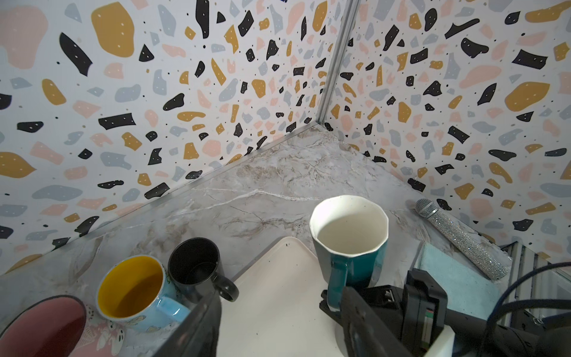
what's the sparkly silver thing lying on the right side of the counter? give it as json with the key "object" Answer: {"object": "microphone"}
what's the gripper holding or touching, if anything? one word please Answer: mug
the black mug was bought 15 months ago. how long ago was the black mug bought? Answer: the black mug was bought 15 months ago.
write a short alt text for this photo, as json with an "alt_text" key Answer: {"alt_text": "a robot gripper at a marble-look counter with several colorful cups, in front of a terrazzo-patterned wall"}
In the left-right direction, how far is the black mug at column 195, row 262 from the fingers? Answer: Best guess: 16.7cm to the left.
How far should the end effector advance along its axis to be level with the black mug at column 195, row 262? Answer: 23.3cm or so.
